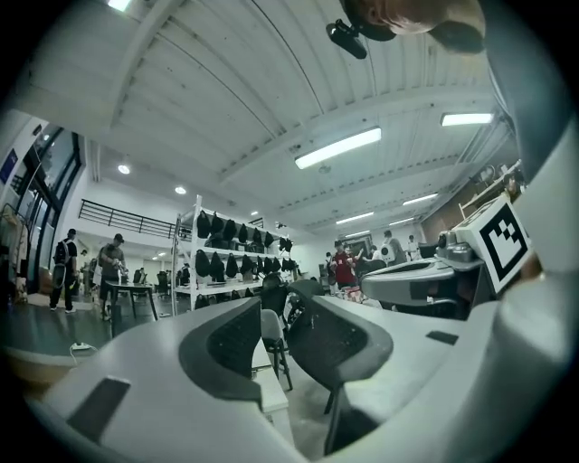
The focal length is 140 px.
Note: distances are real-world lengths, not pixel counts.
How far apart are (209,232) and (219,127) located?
1353 millimetres

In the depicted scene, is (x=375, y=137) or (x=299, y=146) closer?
(x=375, y=137)

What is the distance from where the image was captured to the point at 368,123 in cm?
148.0

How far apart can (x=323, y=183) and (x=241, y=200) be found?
1.852m

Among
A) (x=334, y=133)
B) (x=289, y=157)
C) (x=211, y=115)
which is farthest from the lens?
(x=289, y=157)

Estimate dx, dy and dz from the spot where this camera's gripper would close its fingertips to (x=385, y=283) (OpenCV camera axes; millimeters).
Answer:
(96, 2, 14)

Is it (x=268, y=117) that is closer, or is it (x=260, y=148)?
(x=268, y=117)

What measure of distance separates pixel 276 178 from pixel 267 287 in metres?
2.072

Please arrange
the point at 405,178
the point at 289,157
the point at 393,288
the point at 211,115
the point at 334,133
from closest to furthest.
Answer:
the point at 393,288, the point at 211,115, the point at 334,133, the point at 289,157, the point at 405,178

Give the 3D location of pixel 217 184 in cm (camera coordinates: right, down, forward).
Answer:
(-130.1, -85.5, 225.7)

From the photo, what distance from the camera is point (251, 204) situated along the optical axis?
10.135 feet

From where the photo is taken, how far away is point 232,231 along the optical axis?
1535mm

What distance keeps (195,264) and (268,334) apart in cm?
91.9

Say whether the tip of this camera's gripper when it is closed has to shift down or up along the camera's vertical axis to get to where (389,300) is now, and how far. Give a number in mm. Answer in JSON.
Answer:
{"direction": "down", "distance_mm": 21}

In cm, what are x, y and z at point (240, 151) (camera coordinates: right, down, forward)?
(-74.3, -122.4, 184.3)

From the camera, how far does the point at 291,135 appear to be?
1.585m

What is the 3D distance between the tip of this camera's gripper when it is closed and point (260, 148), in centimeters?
217.5

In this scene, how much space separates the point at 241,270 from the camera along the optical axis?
158.2 centimetres

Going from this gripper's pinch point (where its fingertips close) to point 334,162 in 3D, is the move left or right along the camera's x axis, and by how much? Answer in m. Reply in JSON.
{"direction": "right", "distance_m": 0.827}

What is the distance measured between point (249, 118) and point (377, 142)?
6.644 ft

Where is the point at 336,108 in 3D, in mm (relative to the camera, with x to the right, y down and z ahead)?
(602, -1559, 1318)

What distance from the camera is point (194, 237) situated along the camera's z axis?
116.8 centimetres

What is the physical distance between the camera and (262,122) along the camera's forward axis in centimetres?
144.7

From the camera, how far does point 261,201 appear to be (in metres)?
3.364

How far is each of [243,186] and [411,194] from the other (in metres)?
5.168

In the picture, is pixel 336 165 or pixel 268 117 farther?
pixel 336 165

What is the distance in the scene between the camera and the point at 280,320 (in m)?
1.463
